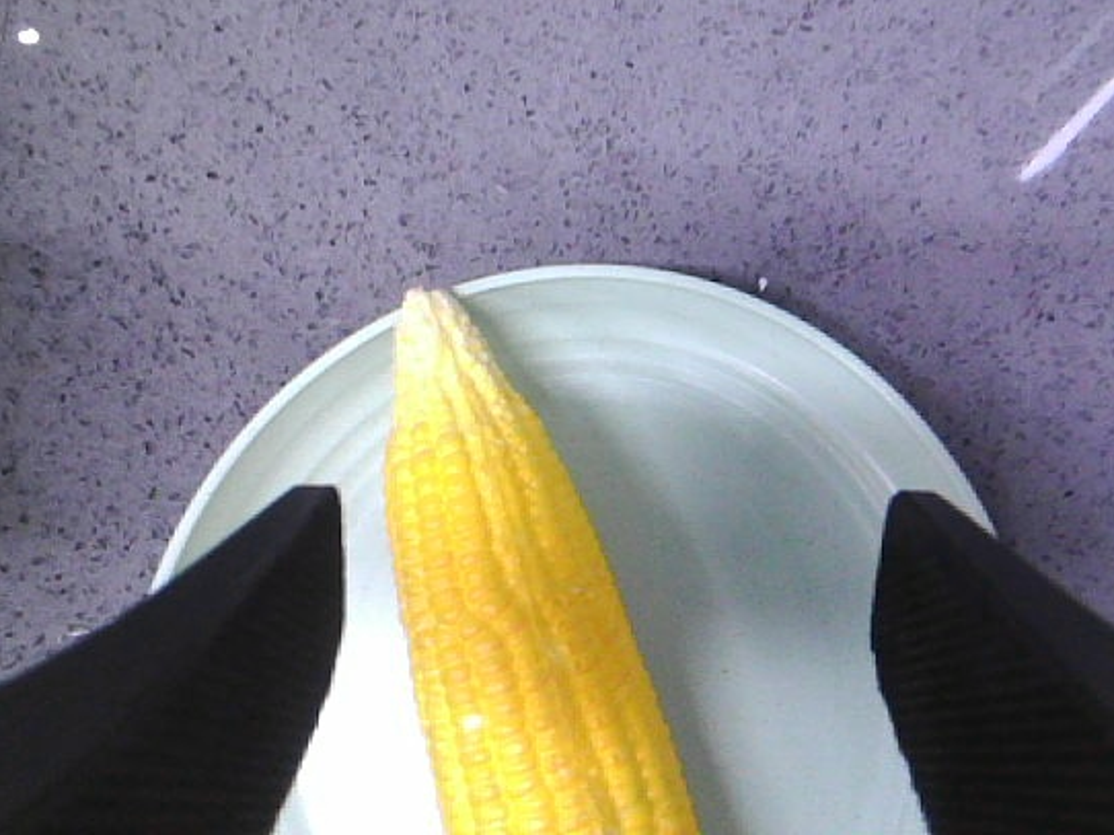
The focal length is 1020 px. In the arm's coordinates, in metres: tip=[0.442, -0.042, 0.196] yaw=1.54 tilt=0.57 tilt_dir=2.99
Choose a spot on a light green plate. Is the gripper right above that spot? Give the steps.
Light green plate: pixel (736, 453)
Where the gripper would land: (576, 545)
Error right in the image ≈ 0.039 m
Error up in the image ≈ 0.021 m
Image right, in the arm's axes = (cos(yaw), sin(yaw)) = (cos(1.54), sin(1.54)) = (0.031, 1.000)
Image up, in the arm's axes = (-sin(yaw), cos(yaw)) = (-1.000, 0.031)
Move = error right · image right + error up · image up = 0.039 · (0.031, 1.000) + 0.021 · (-1.000, 0.031) = (-0.020, 0.040) m
New position = tip + move = (0.442, -0.042) + (-0.020, 0.040) = (0.422, -0.002) m
Distance to move = √((-0.020)² + 0.040²) = 0.045 m
Lined up (within 0.02 m)? 0.045 ≥ 0.02, so no
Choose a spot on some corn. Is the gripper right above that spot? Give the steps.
Corn: pixel (541, 712)
Where the gripper would land: (576, 545)
Error right in the image ≈ -0.006 m
Error up in the image ≈ -0.030 m
Image right, in the arm's axes = (cos(yaw), sin(yaw)) = (cos(1.54), sin(1.54)) = (0.031, 1.000)
Image up, in the arm's axes = (-sin(yaw), cos(yaw)) = (-1.000, 0.031)
Move = error right · image right + error up · image up = -0.006 · (0.031, 1.000) + (-0.030) · (-1.000, 0.031) = (0.030, -0.007) m
New position = tip + move = (0.442, -0.042) + (0.030, -0.007) = (0.472, -0.049) m
Distance to move = √(0.030² + (-0.007)²) = 0.031 m
Lined up (within 0.02 m)? 0.031 ≥ 0.02, so no
